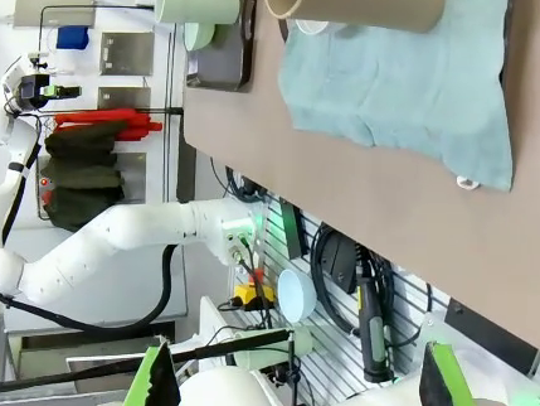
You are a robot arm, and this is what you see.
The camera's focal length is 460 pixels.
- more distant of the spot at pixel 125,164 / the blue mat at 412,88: spot at pixel 125,164
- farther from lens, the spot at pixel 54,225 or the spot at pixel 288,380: spot at pixel 54,225
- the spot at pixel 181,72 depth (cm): 428
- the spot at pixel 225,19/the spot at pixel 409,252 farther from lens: spot at pixel 225,19
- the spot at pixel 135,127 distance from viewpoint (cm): 419
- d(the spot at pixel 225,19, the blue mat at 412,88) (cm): 55
